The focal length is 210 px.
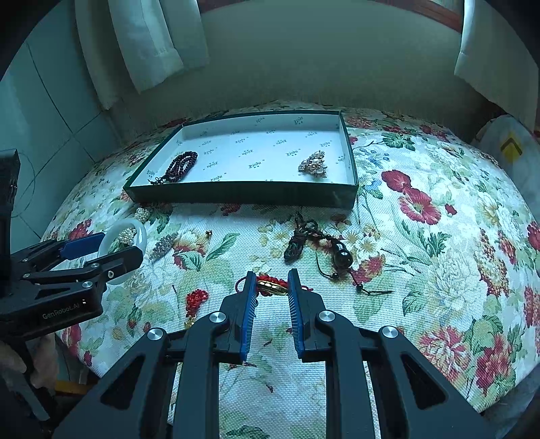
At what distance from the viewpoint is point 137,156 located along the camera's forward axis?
1.359 feet

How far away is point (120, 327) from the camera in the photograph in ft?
0.525

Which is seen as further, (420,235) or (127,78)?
(127,78)

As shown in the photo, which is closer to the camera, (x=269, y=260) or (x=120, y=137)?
(x=269, y=260)

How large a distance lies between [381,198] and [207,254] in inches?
8.32

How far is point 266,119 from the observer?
1.167ft

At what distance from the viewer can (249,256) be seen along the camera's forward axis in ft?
0.660

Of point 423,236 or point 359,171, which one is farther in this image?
point 359,171

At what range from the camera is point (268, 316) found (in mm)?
162

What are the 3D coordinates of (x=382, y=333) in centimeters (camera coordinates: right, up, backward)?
(4.3, -4.2, -6.5)

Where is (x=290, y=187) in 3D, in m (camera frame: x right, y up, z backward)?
(0.019, 0.039, -0.212)

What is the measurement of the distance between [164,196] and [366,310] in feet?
0.914

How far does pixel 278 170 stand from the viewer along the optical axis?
27.8cm

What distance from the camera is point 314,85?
494 mm

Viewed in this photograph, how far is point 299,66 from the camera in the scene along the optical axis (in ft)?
1.503

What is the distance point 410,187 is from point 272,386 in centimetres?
27.7

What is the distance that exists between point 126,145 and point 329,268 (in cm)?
71.1
